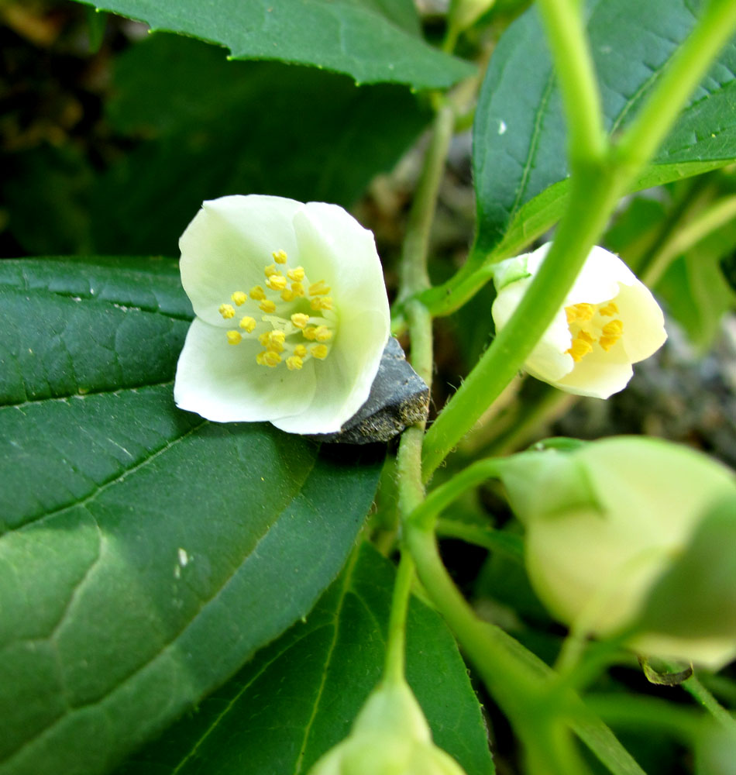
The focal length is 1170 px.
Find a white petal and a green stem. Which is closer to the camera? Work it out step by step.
White petal: pixel (235, 380), depth ≈ 12.9 cm
Green stem: pixel (527, 314), depth ≈ 10.6 cm
Compare the depths: 10.6 < 12.9
Closer: green stem
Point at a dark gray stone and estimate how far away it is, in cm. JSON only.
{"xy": [386, 402], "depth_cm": 12.3}
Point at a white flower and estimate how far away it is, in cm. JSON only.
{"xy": [280, 313], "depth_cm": 13.5}
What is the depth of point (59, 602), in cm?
10.5
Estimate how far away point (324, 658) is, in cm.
12.5
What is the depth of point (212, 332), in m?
0.130
